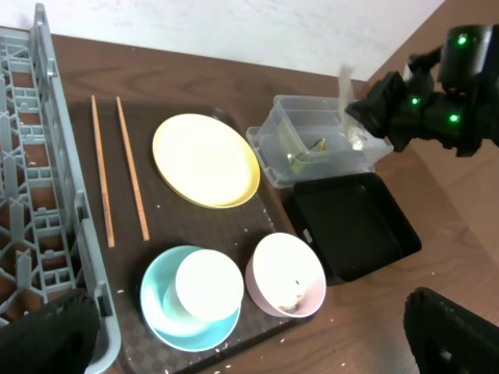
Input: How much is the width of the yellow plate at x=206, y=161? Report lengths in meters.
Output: 0.18 m
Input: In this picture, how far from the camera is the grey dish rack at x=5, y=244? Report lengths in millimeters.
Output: 353 mm
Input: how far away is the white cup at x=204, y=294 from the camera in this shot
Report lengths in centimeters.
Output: 35 cm
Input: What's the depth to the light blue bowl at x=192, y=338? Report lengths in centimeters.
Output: 39 cm
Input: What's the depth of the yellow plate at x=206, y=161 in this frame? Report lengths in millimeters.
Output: 559 mm
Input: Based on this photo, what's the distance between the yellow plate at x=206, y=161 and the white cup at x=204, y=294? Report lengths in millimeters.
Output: 263 mm
